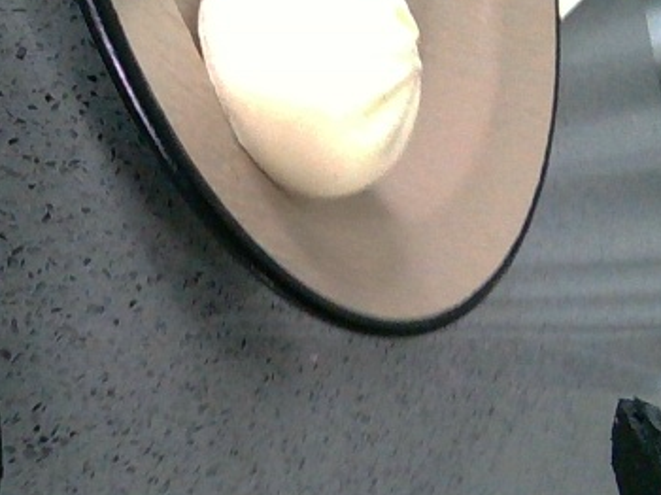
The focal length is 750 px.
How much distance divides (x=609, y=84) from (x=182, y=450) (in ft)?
1.432

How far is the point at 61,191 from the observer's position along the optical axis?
16.6 centimetres

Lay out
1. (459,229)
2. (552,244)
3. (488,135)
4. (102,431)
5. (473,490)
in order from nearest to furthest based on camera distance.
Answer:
(102,431) → (459,229) → (488,135) → (473,490) → (552,244)

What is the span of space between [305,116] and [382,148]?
2.0 cm

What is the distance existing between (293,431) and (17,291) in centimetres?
10.4

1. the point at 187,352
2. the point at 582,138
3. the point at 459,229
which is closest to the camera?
the point at 187,352

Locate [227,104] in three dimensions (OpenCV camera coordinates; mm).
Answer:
(-21, -29, 152)

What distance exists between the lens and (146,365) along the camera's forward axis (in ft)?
0.601

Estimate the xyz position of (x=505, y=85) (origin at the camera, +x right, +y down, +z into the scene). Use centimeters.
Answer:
(6.0, -5.7, 27.4)

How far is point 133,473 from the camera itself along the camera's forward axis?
0.583ft

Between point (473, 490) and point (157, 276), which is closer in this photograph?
point (157, 276)

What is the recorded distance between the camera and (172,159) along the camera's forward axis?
13.0 cm

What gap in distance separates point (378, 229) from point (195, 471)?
0.080 meters

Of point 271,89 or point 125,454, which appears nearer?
point 271,89

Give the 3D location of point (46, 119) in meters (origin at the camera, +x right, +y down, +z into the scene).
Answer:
(-0.064, -0.029, 0.163)

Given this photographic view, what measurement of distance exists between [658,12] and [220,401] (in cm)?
57.2

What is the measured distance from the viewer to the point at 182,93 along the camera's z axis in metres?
0.137

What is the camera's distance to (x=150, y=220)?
187 mm

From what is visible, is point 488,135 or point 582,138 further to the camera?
point 582,138

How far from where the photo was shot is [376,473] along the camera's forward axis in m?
0.266

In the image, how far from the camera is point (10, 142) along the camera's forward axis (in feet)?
0.511

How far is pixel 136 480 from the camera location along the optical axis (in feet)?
0.587

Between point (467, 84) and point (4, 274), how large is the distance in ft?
0.573
